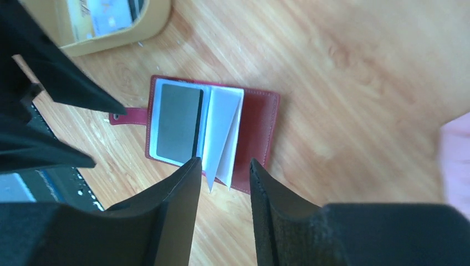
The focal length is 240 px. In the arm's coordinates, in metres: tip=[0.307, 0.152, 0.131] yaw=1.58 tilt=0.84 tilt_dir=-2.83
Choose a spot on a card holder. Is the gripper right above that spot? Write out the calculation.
Card holder: at (235, 123)
Going straight down, the gripper lands at: (256, 145)
Error right in the image ≈ -0.016 m
Error up in the image ≈ 0.022 m
Image right, in the arm's axes = (cos(yaw), sin(yaw)) = (cos(1.58), sin(1.58)) = (-0.009, 1.000)
Image up, in the arm's axes = (-sin(yaw), cos(yaw)) = (-1.000, -0.009)
Move = error right * image right + error up * image up = -0.016 * (-0.009, 1.000) + 0.022 * (-1.000, -0.009) = (-0.022, -0.016) m
Goal = tip + move = (0.307, 0.152) + (-0.022, -0.016) = (0.285, 0.136) m
Distance to move = sqrt((-0.022)^2 + (-0.016)^2) = 0.027 m
Lined up (within 0.02 m)? 0.027 >= 0.02, so no
